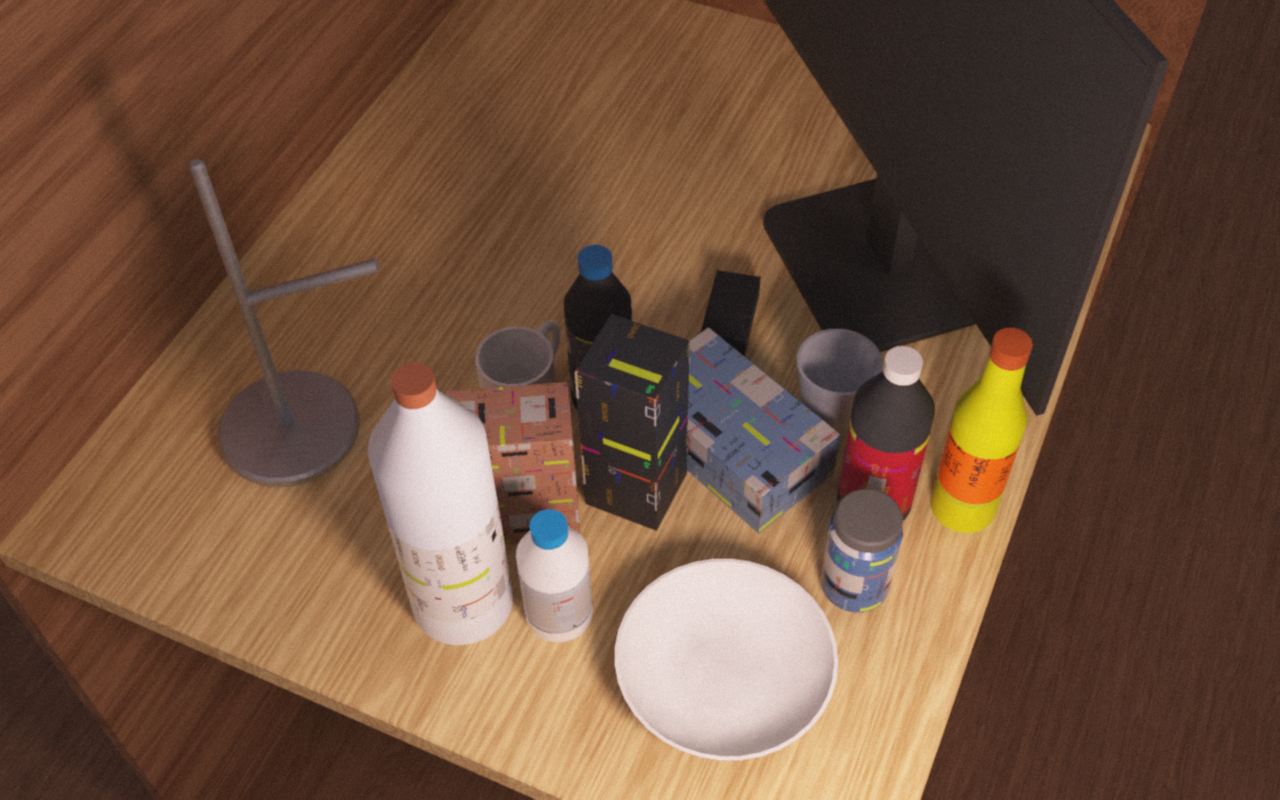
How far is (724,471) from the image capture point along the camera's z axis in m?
1.25

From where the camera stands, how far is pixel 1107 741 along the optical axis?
6.392 ft

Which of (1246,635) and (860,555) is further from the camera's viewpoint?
(1246,635)

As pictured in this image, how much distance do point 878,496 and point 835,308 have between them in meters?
0.31

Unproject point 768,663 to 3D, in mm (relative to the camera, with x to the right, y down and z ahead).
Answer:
(108, 222, 1190)

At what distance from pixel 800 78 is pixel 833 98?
0.23 meters

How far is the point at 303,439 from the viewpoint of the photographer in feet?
4.35

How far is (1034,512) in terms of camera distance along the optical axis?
2.18 m

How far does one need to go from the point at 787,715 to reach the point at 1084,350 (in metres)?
1.41

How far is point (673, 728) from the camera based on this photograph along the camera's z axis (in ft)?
3.75

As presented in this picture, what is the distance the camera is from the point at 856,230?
58.58 inches

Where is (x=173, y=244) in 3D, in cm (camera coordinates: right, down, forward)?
(-45.2, -15.1, 137.1)

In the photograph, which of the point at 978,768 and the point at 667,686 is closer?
the point at 667,686

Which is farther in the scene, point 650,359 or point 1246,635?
point 1246,635

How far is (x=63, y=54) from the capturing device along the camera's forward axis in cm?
115.2

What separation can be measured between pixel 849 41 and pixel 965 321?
0.30 meters

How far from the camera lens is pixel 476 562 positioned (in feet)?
3.67
